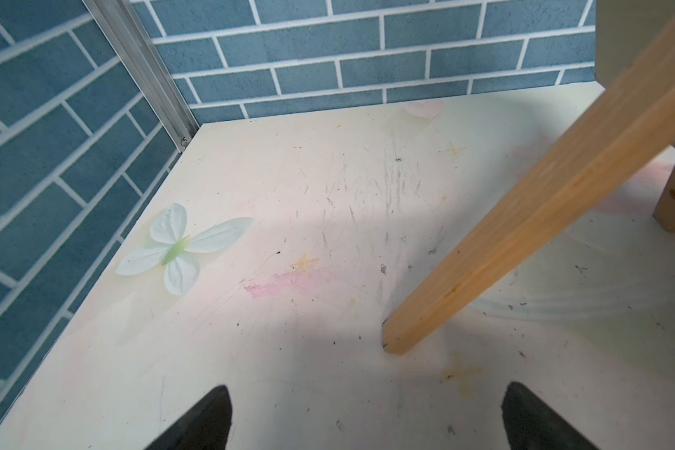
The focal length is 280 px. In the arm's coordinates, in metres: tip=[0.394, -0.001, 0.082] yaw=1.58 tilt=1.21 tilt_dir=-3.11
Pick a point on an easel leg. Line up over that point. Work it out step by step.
Easel leg: at (579, 180)
Going straight down, the gripper lands at: (377, 427)
Error right in the picture: about 0.065 m
Error up in the picture: about 0.034 m
Picture right, in the arm's axes = (cos(yaw), sin(yaw)) = (cos(1.58), sin(1.58)) = (-0.009, 1.000)
Picture up, in the arm's axes = (-sin(yaw), cos(yaw)) = (-1.000, -0.009)
Move = error right * picture right + error up * picture up = 0.065 * (-0.009, 1.000) + 0.034 * (-1.000, -0.009) = (-0.035, 0.065) m
Goal = tip + move = (0.394, -0.001) + (-0.035, 0.065) = (0.359, 0.064) m
Length of the move = sqrt((-0.035)^2 + 0.065^2) = 0.074 m
Lined up to begin with (within 0.02 m)? 0.074 >= 0.02, so no
